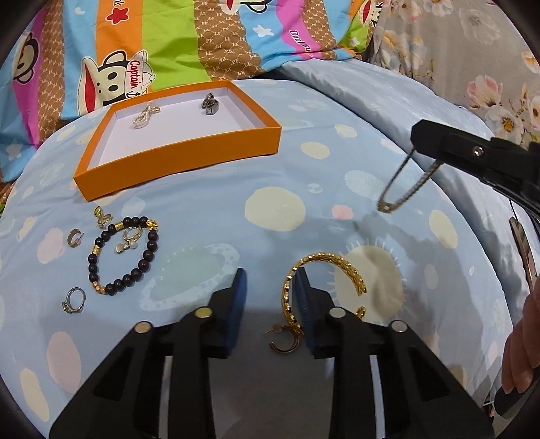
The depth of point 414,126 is 8.1 cm.
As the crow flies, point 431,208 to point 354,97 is 25.4 cm.
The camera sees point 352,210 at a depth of 17.4 cm.
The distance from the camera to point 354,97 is 32.0 cm.
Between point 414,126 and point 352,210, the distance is 10.2 cm.
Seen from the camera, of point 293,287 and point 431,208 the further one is point 431,208.
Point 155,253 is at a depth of 13.0 cm.
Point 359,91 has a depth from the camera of 34.4 cm.
